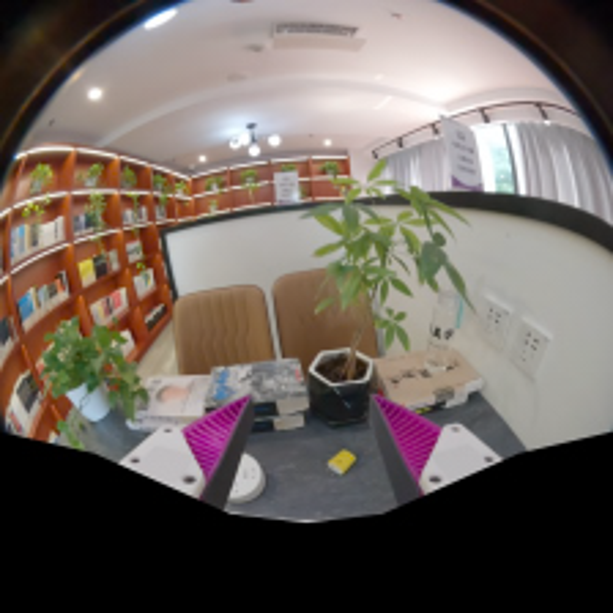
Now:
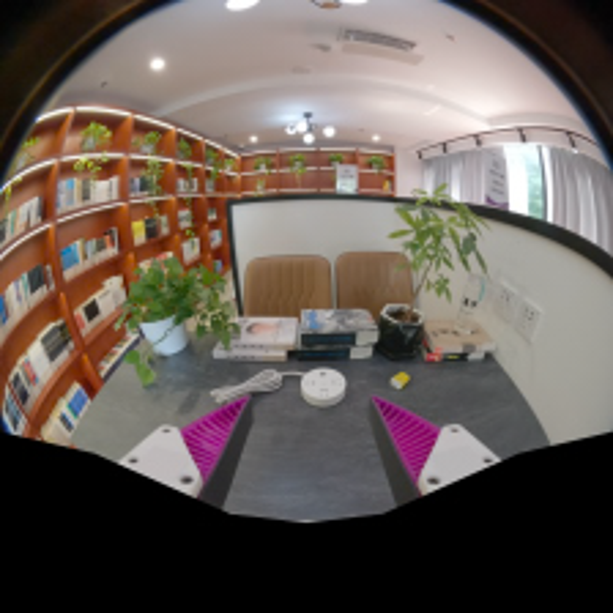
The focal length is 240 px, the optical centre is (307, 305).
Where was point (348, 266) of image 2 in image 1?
[289, 292]
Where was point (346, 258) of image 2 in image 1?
[284, 282]
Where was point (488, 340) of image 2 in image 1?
[472, 377]
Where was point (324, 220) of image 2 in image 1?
[265, 238]
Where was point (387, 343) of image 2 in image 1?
[323, 408]
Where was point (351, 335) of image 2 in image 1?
[269, 404]
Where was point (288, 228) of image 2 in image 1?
[227, 252]
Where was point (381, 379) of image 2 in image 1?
[316, 459]
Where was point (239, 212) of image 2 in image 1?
[174, 241]
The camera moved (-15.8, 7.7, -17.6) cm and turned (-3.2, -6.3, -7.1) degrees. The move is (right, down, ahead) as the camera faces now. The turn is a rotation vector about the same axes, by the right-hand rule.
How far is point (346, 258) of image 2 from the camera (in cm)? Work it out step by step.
Match in image 1: (284, 282)
Lens distortion: small
Without the rotation = (284, 282) rotated by (3.2, 6.3, 7.1) degrees = (314, 267)
Parallax in x = 314 - 346 = -32 px
Pixels from centre = 314 - 307 = 7 px
Depth = (focal length * move right - pixels from centre * move ahead) / parallax = (240 * (-15.8) - 7 * (-17.6)) / (-32) = (-3792 - (-123.2)) / (-32) = -3668.8 / (-32) = 114.7 cm
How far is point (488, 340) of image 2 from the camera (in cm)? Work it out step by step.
Match in image 1: (472, 377)
Lens distortion: too large to triangulate
Depth ~ 56.9 cm
